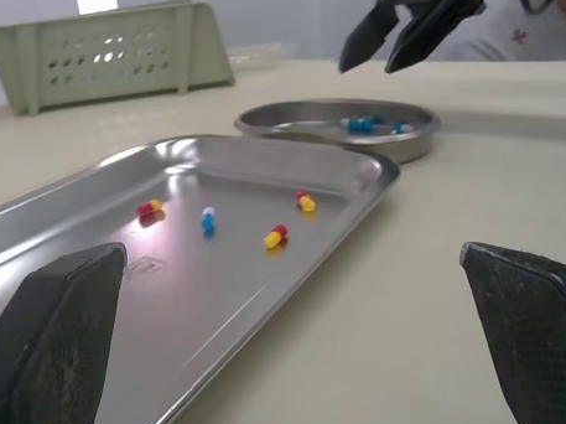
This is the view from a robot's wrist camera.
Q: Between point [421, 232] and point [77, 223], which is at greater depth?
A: Point [77, 223] is deeper.
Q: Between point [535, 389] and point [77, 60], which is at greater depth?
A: Point [77, 60] is deeper.
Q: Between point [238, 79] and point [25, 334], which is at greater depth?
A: Point [238, 79] is deeper.
